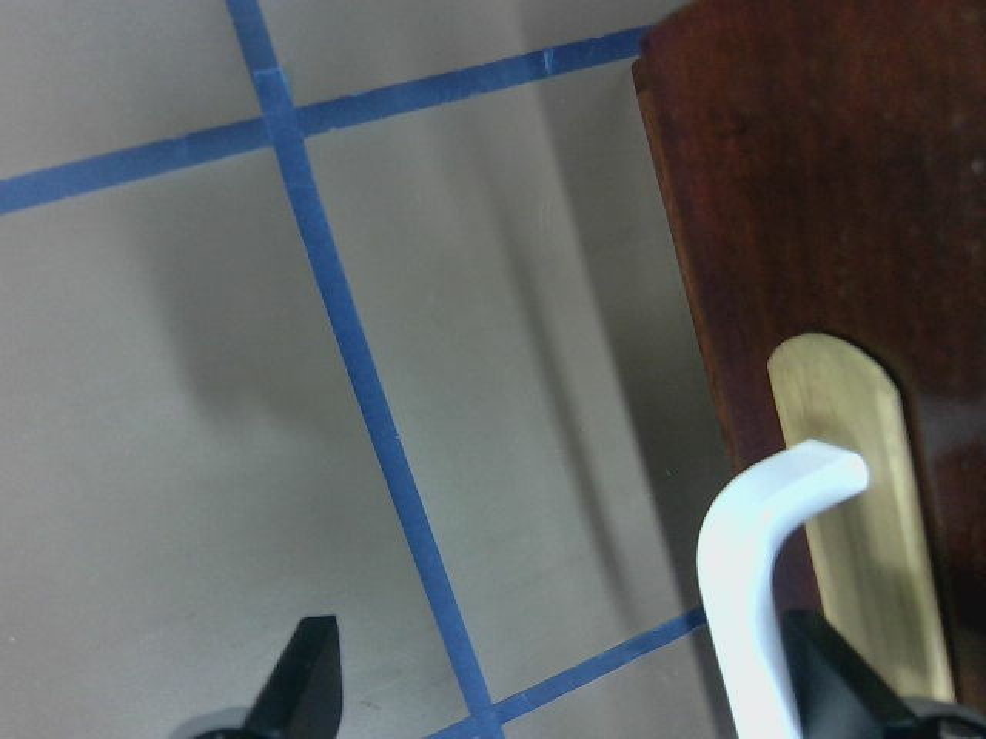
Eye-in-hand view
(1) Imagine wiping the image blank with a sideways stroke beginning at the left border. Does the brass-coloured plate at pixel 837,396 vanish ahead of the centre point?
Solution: no
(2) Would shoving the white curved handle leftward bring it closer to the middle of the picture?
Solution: yes
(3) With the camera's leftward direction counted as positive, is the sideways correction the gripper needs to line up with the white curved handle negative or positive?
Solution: negative
